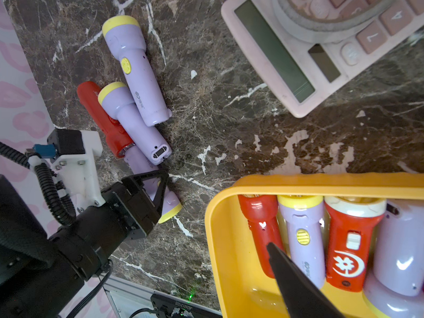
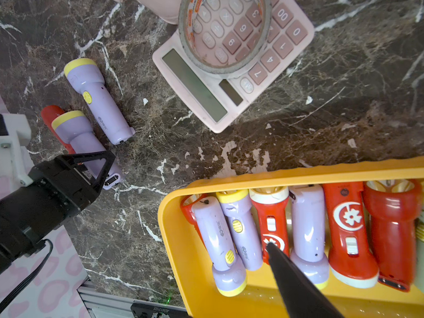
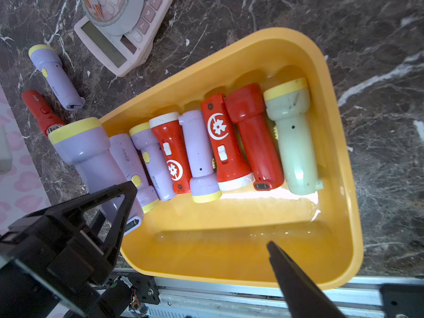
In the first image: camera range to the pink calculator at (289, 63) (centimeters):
16.4
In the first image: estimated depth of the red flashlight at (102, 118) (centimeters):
27.6
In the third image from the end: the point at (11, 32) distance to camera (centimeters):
38.6
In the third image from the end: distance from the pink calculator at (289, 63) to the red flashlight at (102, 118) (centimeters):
26.9
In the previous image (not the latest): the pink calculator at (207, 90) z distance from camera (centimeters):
24.1
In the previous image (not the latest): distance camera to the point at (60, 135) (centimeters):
28.3
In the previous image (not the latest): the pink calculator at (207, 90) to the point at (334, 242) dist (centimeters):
23.6
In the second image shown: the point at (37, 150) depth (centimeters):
38.3
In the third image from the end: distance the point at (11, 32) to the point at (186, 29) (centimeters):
45.3
